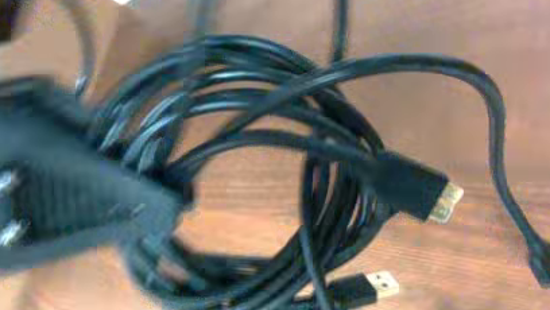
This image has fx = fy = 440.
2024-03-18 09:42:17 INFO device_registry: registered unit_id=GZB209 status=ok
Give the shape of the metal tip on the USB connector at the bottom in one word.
Rectangular
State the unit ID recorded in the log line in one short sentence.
The unit ID is GZB209.
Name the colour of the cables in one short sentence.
The cables are black.
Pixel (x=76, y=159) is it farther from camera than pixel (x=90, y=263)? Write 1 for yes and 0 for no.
0
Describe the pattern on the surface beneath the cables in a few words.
Brown wood grain
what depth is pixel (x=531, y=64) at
30.0cm.
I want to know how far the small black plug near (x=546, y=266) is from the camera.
24.8cm.
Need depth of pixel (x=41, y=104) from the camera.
17.3cm.
